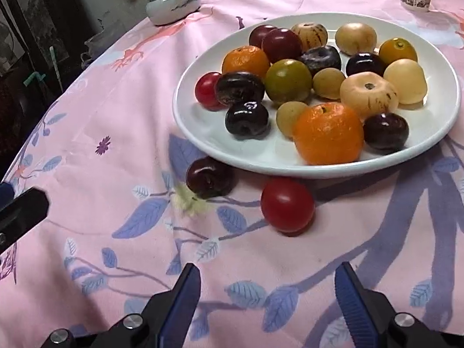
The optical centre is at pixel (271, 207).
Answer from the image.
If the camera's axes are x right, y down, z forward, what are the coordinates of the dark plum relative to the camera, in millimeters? (-40, -16, 183)
